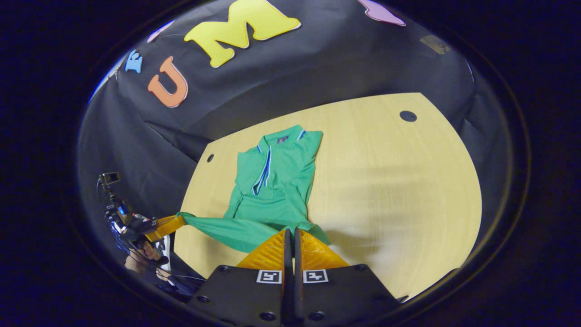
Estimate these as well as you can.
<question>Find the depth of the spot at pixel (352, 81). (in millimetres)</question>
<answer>around 376 mm</answer>
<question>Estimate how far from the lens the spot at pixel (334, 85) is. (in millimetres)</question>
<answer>around 406 mm</answer>
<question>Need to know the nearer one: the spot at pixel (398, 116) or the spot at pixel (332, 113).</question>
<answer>the spot at pixel (398, 116)</answer>
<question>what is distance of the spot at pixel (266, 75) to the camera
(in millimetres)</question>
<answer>around 395 mm</answer>
